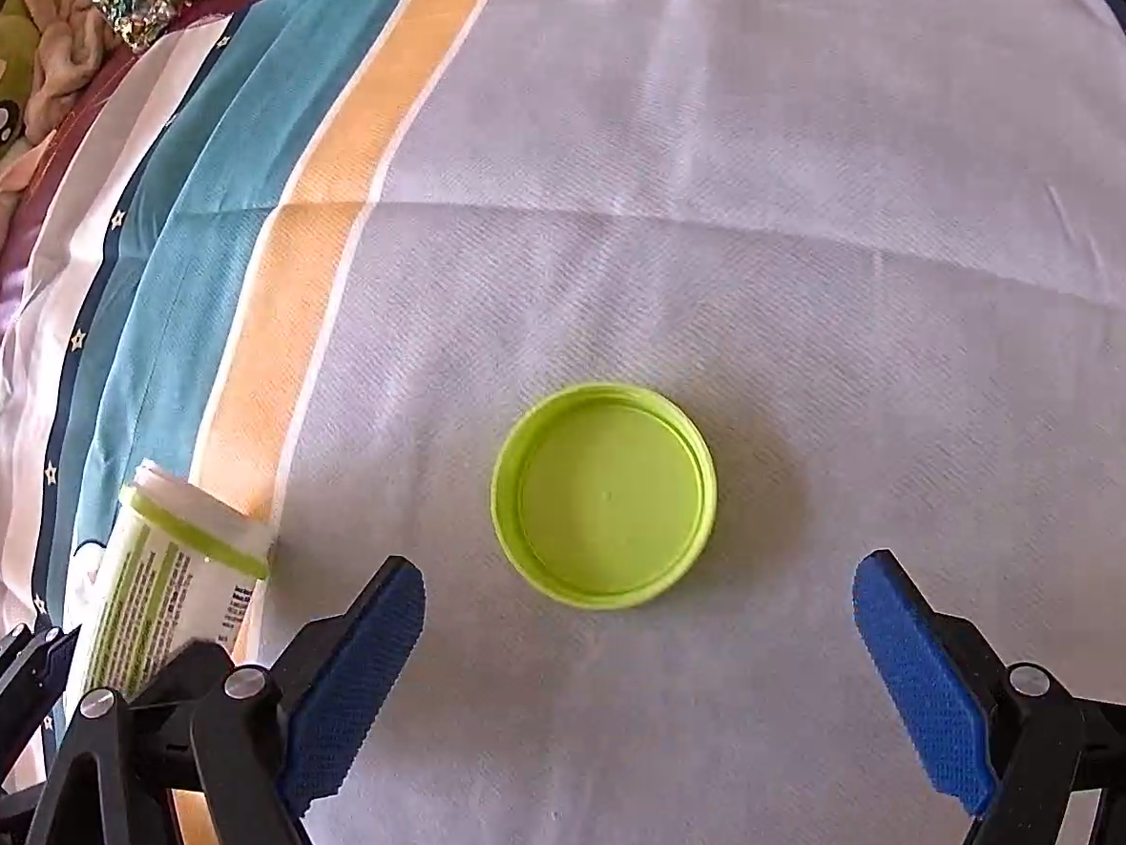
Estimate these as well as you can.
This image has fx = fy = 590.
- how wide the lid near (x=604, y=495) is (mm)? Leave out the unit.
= 58
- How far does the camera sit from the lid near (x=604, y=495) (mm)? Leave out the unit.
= 150
